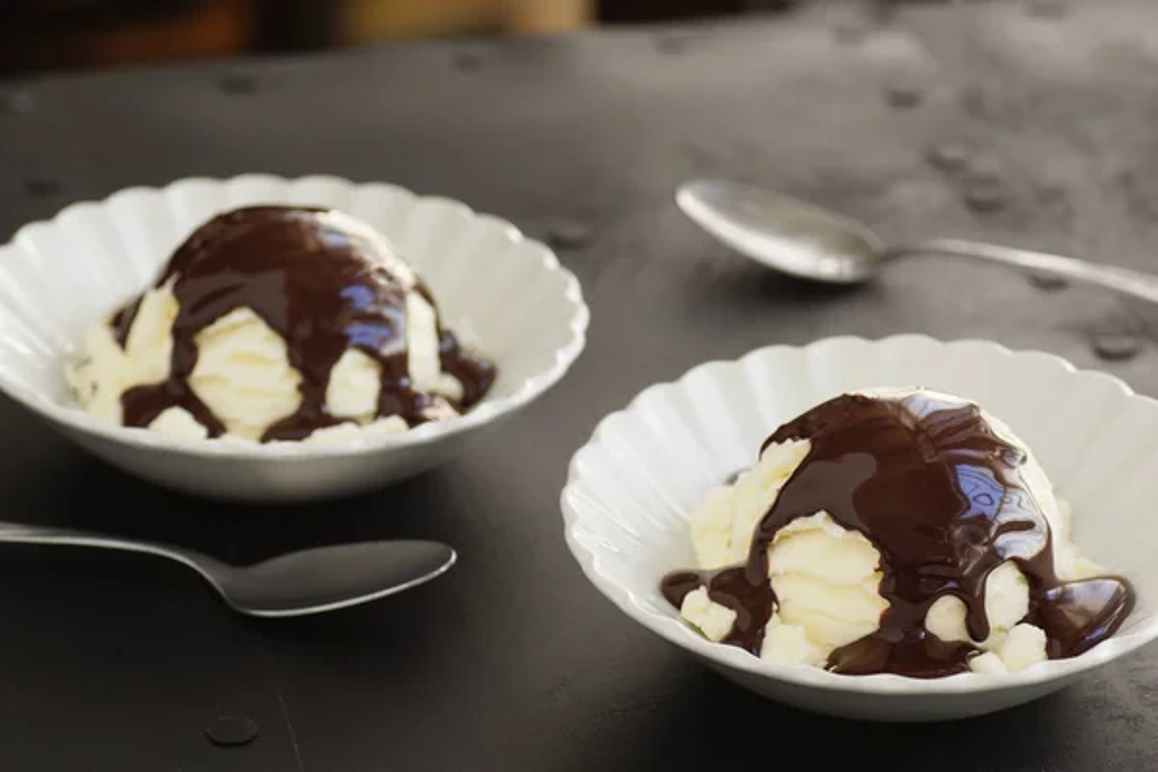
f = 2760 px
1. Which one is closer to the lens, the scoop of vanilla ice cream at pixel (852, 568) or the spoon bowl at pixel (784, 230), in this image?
scoop of vanilla ice cream
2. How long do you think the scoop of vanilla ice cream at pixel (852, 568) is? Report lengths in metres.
0.072
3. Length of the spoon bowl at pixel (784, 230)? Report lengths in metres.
0.053
